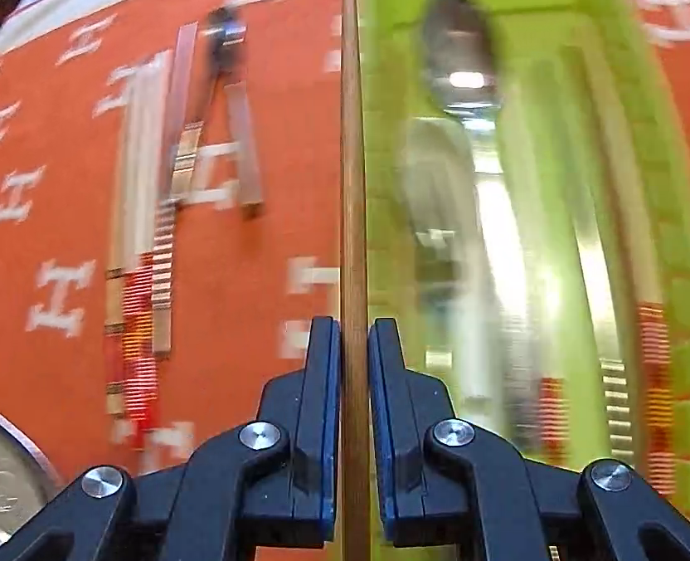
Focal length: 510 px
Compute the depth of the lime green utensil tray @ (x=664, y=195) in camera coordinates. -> 167mm
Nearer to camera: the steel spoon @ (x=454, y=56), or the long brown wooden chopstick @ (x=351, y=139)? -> the long brown wooden chopstick
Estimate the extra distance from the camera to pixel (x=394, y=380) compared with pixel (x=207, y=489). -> 25mm
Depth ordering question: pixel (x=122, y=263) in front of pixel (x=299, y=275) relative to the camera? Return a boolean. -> false
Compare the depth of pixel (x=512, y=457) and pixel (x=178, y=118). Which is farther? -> pixel (x=178, y=118)
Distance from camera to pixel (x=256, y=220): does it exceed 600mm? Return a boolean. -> false
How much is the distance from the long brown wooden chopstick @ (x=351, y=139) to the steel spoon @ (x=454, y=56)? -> 106mm
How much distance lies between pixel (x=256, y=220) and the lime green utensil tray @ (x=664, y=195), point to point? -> 192mm
